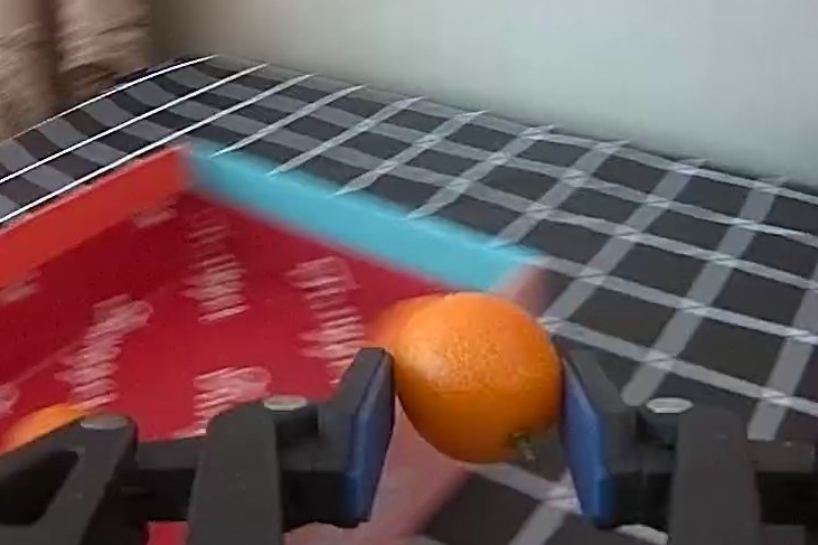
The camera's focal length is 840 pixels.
Q: How wide is the orange located at column 475, row 369, for grasping purposes in m?
A: 0.024
Q: how far away is the orange located at column 475, row 369 from the camera in this shot
[m]
A: 0.118
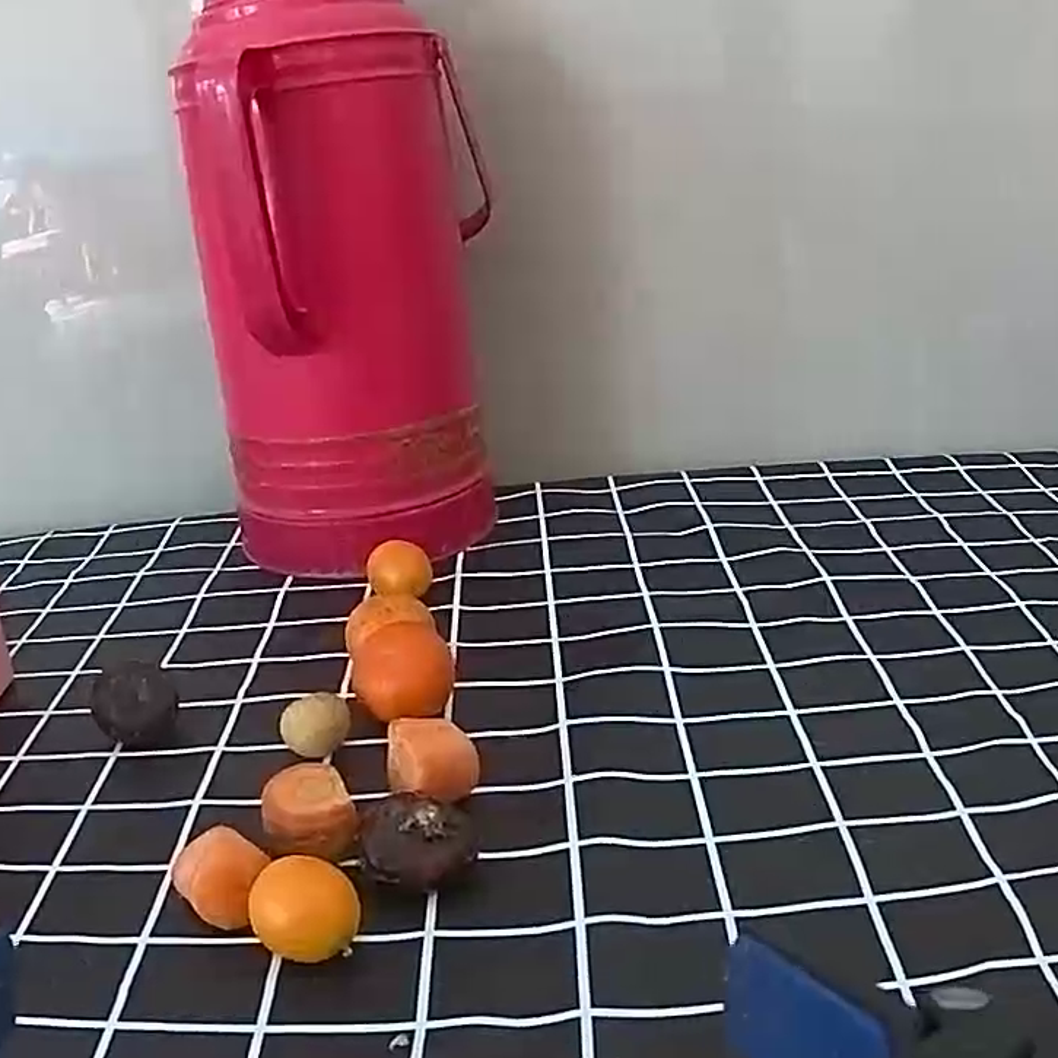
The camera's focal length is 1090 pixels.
Q: How wide is the dark fruit located at column 413, row 841, for grasping purposes in m?
A: 0.036
Q: how far away is the small orange located at column 299, row 906 from the camera in this shot
[m]
A: 0.307
